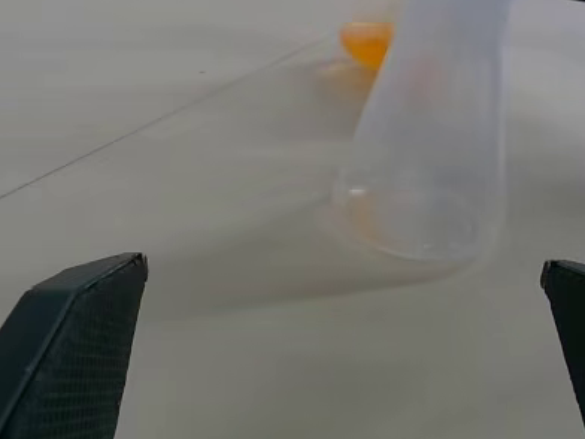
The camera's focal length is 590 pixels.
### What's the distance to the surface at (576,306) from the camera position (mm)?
Approx. 90 millimeters.

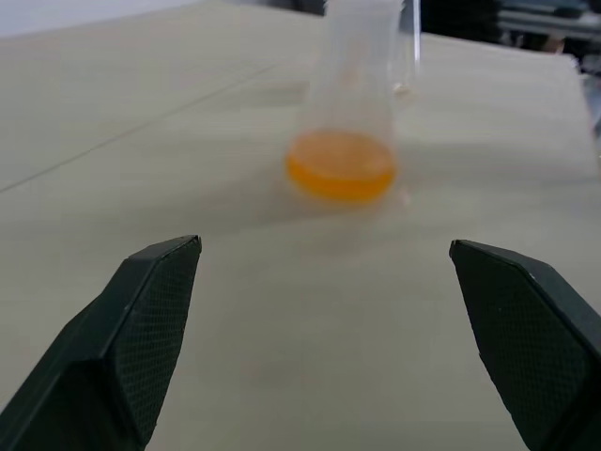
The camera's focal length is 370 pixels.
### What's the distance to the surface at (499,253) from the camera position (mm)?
Approx. 83 millimeters.

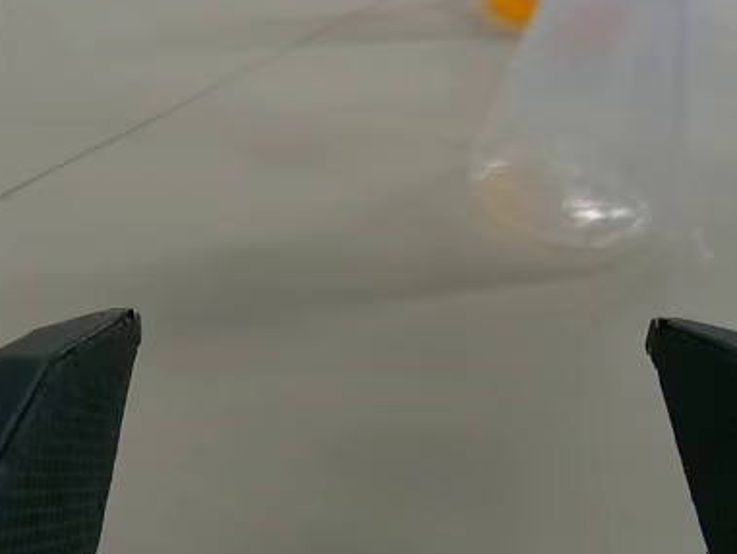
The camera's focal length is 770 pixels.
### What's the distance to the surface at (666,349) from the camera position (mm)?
Approx. 100 millimeters.

